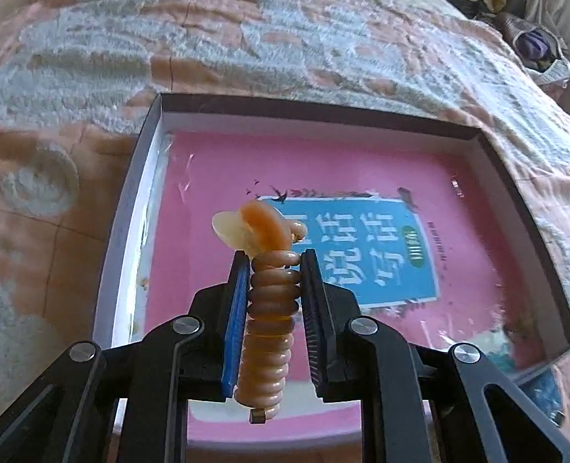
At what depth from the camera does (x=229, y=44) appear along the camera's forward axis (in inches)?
13.36

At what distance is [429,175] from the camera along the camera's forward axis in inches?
11.02

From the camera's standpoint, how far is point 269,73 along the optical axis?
1.015ft

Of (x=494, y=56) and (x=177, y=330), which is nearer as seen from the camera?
(x=177, y=330)

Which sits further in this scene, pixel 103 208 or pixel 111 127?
pixel 111 127

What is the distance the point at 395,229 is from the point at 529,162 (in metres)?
0.25

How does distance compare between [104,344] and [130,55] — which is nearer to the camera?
[104,344]

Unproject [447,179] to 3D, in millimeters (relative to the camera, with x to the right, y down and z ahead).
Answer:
(150, -44, 281)

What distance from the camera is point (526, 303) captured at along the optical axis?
22.1 centimetres

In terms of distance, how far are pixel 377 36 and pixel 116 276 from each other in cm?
47.9

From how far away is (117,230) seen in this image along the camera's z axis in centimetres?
16.5

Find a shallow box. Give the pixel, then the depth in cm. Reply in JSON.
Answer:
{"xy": [511, 191], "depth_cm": 25.1}

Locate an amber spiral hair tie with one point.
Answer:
[267, 319]

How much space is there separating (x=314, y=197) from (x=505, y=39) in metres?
1.51

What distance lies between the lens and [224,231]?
0.13m

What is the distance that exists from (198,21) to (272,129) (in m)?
0.23

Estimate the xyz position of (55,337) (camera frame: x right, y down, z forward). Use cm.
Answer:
(-12.9, 6.6, 15.5)

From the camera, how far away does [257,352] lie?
0.332ft

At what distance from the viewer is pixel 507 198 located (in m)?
0.26
